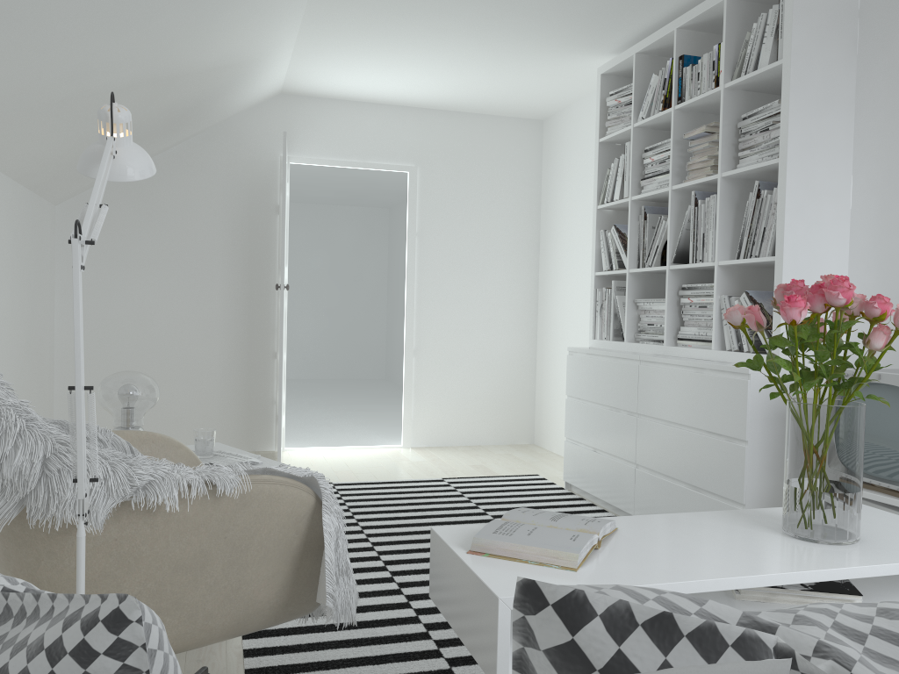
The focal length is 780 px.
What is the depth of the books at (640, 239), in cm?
408.1
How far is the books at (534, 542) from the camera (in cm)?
169.2
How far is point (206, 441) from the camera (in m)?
2.394
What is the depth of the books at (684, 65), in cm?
368.4
